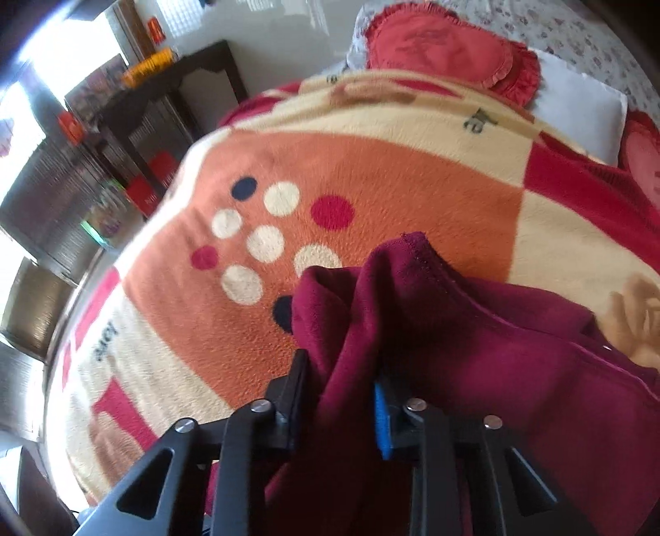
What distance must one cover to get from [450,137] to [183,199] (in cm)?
31.2

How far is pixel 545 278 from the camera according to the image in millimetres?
116

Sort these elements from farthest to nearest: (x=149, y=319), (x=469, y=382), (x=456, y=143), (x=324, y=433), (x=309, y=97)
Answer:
(x=309, y=97) → (x=149, y=319) → (x=456, y=143) → (x=469, y=382) → (x=324, y=433)

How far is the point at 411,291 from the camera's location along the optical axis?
111mm

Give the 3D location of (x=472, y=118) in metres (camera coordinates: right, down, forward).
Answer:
(0.132, -0.163, 0.171)

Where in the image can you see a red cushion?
(446, 45)

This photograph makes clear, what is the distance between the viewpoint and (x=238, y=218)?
21.5 cm

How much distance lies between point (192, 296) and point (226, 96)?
69.66 inches

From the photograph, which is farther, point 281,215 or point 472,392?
point 281,215

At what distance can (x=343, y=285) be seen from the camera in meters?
0.14

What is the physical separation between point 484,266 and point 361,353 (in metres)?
0.09

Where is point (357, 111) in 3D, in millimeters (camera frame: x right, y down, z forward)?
(26, -183, 209)

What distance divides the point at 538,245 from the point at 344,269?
0.13 meters

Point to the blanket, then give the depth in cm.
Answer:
[392,164], 17.4 cm

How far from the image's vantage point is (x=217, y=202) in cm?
23.1

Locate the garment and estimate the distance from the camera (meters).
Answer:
(474,351), 0.113 meters

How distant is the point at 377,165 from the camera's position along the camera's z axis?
0.18m

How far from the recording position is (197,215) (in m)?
0.24

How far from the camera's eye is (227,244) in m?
0.21

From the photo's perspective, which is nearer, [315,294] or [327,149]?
[315,294]
